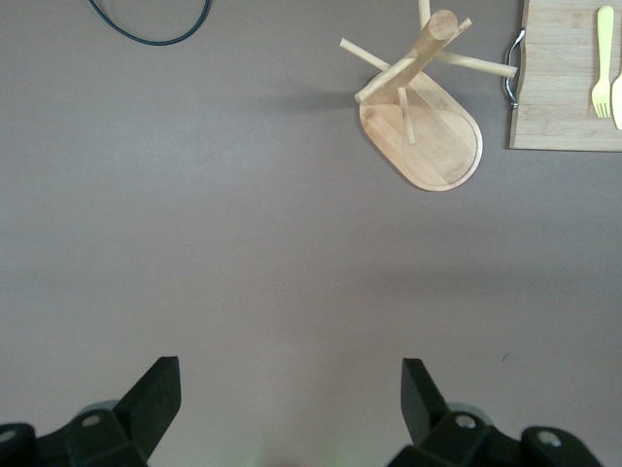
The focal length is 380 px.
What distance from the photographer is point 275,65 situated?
0.595 meters

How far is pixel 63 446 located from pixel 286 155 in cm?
55.1

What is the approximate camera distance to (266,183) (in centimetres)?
62.4

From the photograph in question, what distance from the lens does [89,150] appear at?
0.622m

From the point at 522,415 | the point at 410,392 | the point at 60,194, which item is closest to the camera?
the point at 410,392

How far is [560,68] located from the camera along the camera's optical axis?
0.571 m

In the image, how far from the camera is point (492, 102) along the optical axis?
1.957 ft

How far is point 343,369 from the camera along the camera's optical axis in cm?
67.1

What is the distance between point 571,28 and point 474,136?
205 millimetres

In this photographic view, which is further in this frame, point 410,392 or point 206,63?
point 206,63

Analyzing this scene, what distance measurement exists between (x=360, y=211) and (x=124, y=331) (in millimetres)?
466

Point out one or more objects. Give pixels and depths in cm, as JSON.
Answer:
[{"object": "bamboo cutting board", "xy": [564, 88], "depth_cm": 57.5}, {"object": "wooden rack", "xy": [427, 88], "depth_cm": 58.5}]

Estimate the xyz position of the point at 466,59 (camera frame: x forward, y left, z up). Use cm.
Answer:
(36.0, -14.7, 17.1)

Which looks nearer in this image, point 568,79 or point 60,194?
point 568,79

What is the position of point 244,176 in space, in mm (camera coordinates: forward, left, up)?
(623, 115, 101)

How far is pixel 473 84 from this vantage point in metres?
0.593

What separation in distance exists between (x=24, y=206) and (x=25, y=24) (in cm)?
28.9

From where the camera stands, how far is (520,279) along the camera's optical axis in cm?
63.9
